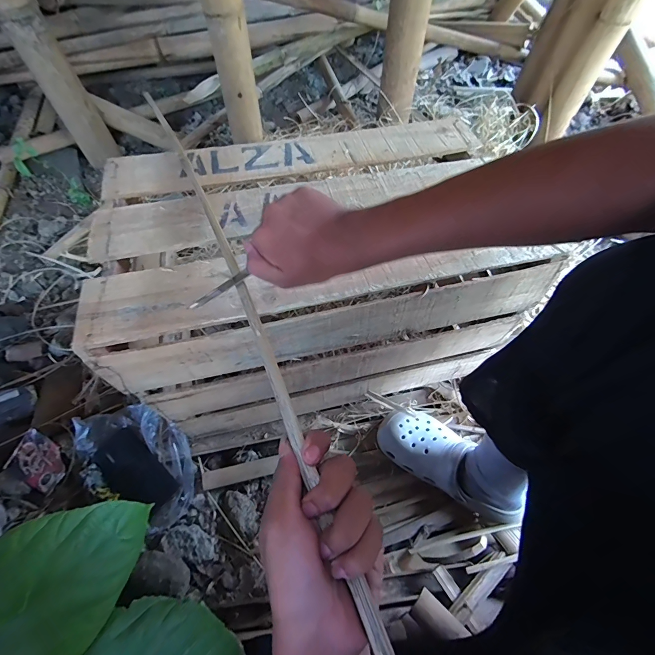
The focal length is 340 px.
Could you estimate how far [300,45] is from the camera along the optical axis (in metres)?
1.128

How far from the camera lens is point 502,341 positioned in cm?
60.0

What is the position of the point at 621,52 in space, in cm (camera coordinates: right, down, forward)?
(100.0, -93.6, 114.7)

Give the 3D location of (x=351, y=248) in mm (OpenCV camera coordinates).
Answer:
(22, -73, 312)

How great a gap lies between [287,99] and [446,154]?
98.5 cm

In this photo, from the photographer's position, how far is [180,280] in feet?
1.304

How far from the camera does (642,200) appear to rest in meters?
0.232

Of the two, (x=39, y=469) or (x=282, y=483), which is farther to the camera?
(x=39, y=469)

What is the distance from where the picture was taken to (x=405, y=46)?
855 millimetres

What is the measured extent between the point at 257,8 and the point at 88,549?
1.563 meters

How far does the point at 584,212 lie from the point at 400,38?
86.1cm

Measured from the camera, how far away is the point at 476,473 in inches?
21.23

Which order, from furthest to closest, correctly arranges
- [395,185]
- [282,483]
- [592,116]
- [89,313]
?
[592,116]
[395,185]
[89,313]
[282,483]

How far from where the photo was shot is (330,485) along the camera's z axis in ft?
0.744

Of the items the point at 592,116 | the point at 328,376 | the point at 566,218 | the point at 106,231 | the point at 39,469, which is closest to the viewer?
the point at 566,218

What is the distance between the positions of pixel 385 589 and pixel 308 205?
24.12 inches

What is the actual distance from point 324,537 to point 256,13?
5.153 ft

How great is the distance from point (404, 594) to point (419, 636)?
0.084 meters

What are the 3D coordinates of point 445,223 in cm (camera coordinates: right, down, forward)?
(10.5, -9.3, 30.0)

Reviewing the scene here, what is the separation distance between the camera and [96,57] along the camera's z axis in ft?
3.321

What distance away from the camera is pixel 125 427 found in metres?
0.652

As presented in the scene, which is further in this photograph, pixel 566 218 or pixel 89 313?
pixel 89 313
